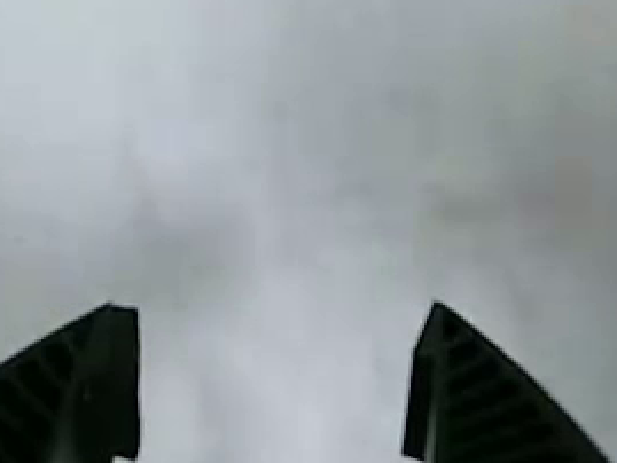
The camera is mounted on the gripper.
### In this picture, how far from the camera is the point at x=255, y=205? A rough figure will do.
Roughly 16cm from the viewpoint.

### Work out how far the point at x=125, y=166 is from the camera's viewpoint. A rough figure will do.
Close to 16cm.

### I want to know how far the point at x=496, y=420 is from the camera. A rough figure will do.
11cm, roughly.

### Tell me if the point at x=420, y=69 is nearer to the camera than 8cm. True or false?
false

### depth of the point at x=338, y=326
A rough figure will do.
Approximately 16cm.

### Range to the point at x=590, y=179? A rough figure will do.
It's roughly 17cm from the lens.

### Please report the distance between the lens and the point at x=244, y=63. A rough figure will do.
That's 17cm.

